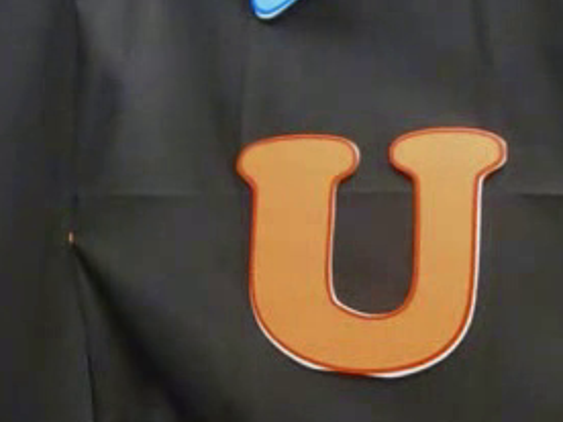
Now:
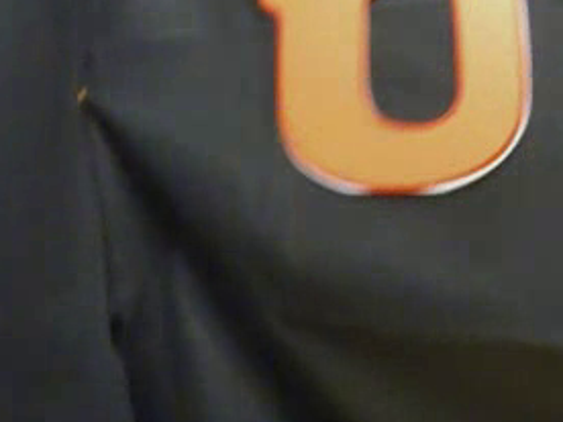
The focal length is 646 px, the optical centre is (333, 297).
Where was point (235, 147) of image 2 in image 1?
[210, 311]
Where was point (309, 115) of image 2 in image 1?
[277, 292]
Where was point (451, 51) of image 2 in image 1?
[410, 245]
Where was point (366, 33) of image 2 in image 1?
[333, 217]
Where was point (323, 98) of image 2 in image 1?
[290, 277]
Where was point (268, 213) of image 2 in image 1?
[238, 378]
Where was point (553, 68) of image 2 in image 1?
[503, 266]
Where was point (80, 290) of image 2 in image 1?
[68, 414]
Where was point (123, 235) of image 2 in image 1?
[108, 368]
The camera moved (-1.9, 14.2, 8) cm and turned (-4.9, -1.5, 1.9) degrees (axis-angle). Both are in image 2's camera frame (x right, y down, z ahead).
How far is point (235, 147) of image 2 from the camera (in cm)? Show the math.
Match in image 1: (210, 311)
Lens distortion: too large to triangulate
Depth by eye: about 69.8 cm
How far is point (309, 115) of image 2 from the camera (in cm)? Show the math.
Match in image 1: (277, 292)
Lens distortion: too large to triangulate
Depth by eye: about 65.6 cm
